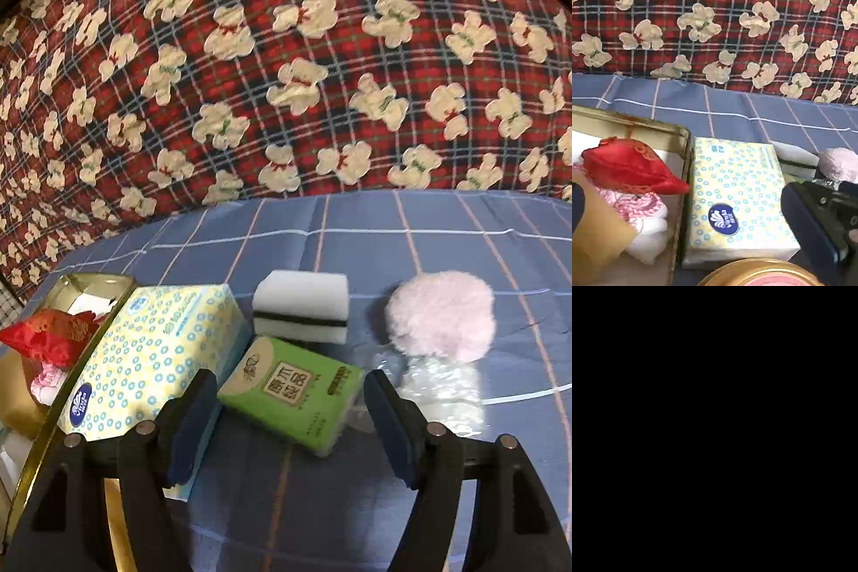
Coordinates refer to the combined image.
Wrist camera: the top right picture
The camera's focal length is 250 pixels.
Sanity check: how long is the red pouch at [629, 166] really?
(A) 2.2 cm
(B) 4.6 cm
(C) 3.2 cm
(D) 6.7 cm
D
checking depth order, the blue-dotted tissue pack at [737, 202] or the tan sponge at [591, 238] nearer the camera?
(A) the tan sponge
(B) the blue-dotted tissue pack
A
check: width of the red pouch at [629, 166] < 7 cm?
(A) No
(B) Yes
B
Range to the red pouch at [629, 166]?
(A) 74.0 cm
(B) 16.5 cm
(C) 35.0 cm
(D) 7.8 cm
B
